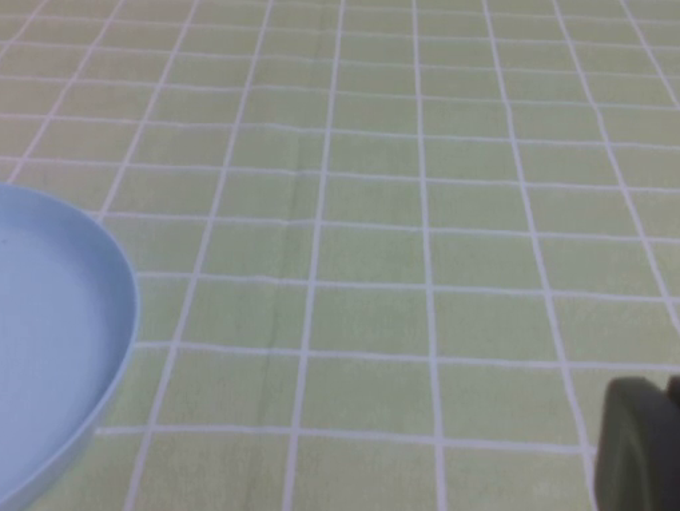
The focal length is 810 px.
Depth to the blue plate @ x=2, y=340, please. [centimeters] It's roughly 30.8 centimeters from the lens.
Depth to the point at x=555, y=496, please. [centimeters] It's roughly 26.2 centimeters from the lens.
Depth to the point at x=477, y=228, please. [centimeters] It's roughly 37.4 centimeters from the lens.
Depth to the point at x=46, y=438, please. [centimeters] It's roughly 27.4 centimeters from the lens.
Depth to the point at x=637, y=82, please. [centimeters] It's roughly 49.4 centimeters from the lens.
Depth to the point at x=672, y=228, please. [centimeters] It's roughly 37.9 centimeters from the lens.
